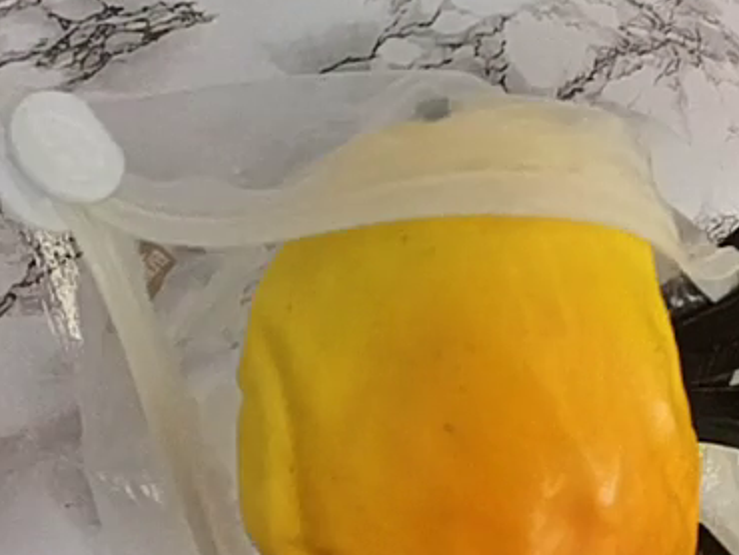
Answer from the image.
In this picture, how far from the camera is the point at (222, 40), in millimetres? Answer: I'd estimate 241 millimetres.
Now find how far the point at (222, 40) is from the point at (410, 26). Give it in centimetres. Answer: Close to 8.8 centimetres.
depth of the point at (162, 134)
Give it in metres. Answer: Depth: 0.222 metres.
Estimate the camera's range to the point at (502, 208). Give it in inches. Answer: Its depth is about 3.2 inches.
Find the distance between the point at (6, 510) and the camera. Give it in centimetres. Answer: The camera is 17.3 centimetres from the point at (6, 510).
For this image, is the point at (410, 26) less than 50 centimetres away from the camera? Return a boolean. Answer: true
